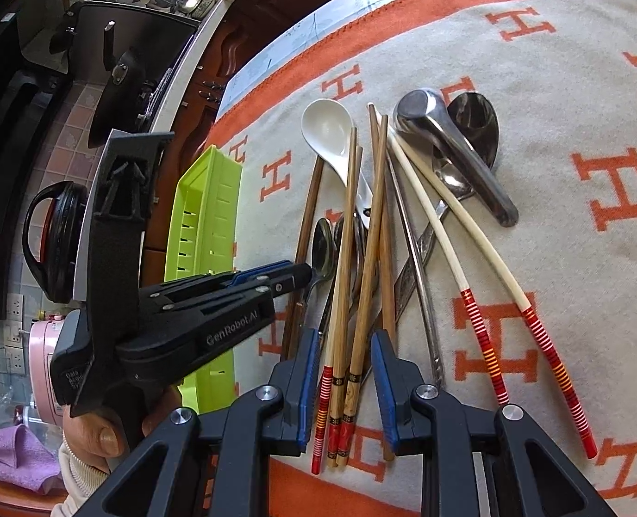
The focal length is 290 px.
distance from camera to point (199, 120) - 55.9 centimeters
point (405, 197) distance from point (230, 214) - 20.9 centimeters
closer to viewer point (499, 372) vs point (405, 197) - point (499, 372)
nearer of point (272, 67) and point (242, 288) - point (242, 288)
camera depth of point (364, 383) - 16.9 centimeters
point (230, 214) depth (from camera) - 31.0 centimeters
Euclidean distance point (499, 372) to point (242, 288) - 14.1 centimeters
